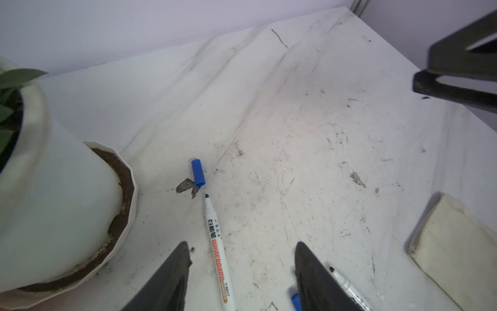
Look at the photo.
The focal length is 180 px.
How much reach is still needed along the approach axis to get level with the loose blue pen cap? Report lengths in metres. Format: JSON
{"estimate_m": 0.136}
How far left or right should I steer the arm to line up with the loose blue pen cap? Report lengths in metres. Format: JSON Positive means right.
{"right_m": -0.062}
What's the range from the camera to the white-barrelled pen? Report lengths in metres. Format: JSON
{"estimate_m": 0.209}
